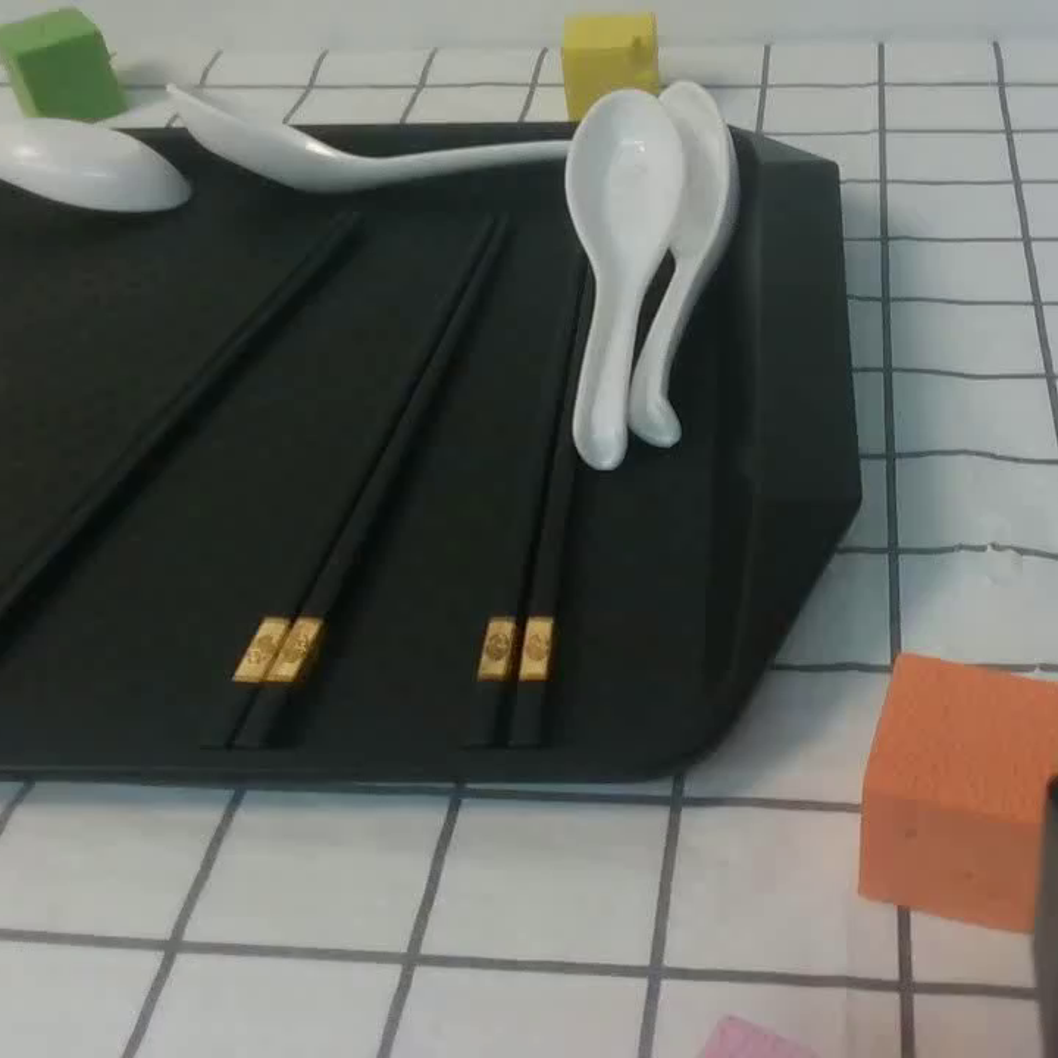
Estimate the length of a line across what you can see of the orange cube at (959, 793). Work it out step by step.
Actual size ≈ 4.7 cm
Opposite edges: (937, 916), (982, 667)
Size in the image = √((982 - 937)² + (916 - 667)²) = 253 px
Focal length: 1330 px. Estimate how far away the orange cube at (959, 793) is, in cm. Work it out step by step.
Distance = focal length · actual size / size in the image = 1330 · 4.7 / 253 = 24.7 cm
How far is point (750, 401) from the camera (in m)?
0.336
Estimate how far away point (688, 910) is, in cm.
25.2
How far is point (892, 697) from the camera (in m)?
0.249
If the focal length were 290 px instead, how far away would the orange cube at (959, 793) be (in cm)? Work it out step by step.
Distance = focal length · actual size / size in the image = 290 · 4.7 / 253 = 5.4 cm
